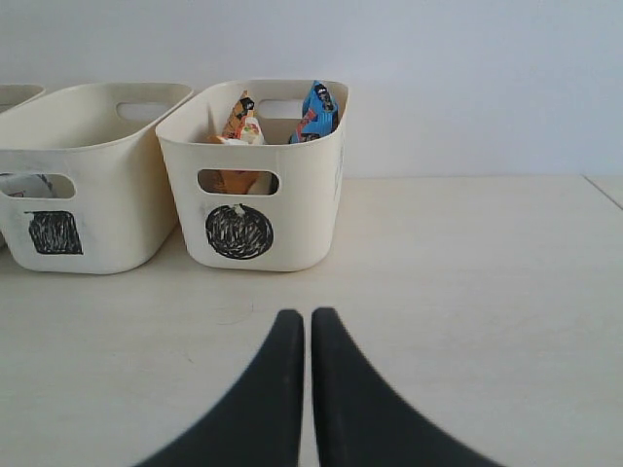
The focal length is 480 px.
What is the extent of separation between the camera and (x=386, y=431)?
0.220ft

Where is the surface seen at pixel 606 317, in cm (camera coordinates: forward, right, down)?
(42.4, 26.0, 9.0)

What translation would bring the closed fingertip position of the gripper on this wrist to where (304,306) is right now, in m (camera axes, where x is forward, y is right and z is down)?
(0.329, -0.005, 0.055)

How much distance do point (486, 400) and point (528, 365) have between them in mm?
54

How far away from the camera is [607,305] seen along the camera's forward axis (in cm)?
43.9

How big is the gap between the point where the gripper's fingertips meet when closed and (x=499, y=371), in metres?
0.307

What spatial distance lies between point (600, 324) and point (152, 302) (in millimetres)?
404

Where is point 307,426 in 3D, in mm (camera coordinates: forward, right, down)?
(105, -1, 46)

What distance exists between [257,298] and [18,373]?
0.666 ft

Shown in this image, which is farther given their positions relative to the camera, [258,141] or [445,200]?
[445,200]

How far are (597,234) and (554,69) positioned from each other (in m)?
0.218

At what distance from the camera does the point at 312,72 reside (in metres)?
0.632

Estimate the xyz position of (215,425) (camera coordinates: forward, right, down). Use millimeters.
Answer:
(69, -14, 30)

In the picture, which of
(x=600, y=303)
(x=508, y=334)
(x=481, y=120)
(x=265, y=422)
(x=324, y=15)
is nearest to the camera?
(x=265, y=422)

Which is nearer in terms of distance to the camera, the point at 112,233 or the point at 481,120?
the point at 112,233

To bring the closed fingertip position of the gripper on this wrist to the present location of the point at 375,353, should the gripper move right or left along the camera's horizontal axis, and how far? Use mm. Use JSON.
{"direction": "right", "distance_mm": 54}

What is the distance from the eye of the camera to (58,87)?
664mm

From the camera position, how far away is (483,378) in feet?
1.207

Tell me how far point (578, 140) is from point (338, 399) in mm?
697

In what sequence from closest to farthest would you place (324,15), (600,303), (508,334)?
(508,334) < (600,303) < (324,15)

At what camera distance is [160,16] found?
607 millimetres

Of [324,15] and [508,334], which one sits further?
[324,15]

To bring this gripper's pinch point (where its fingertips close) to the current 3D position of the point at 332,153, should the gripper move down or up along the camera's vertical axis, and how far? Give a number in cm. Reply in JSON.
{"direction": "up", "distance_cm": 9.0}

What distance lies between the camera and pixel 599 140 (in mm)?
658

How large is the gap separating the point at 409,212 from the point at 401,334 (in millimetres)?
226

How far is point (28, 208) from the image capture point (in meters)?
0.462

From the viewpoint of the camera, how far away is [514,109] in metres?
0.642
